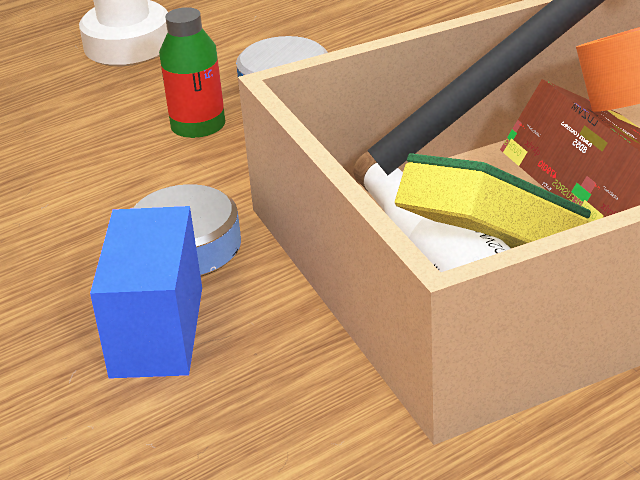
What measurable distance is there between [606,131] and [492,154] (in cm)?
18.2

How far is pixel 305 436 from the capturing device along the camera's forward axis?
0.791m

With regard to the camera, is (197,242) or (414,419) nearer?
(414,419)

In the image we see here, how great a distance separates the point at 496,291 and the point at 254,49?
50.3cm

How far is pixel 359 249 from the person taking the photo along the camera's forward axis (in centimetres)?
79.8

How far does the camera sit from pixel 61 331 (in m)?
0.894

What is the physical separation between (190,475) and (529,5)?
0.475 metres

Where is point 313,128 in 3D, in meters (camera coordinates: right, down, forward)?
(-0.005, -0.087, 0.972)

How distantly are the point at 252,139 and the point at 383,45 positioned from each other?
125 millimetres

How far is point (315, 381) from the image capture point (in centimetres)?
83.3

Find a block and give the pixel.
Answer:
(148, 292)

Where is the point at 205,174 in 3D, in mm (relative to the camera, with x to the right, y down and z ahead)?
(-96, -55, 1053)

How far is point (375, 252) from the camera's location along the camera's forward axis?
77.3 cm

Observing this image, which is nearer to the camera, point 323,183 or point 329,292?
point 323,183

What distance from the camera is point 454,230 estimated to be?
0.856m

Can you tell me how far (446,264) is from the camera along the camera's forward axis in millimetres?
842

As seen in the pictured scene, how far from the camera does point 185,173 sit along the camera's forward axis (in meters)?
1.057

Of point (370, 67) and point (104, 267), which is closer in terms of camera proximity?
point (104, 267)
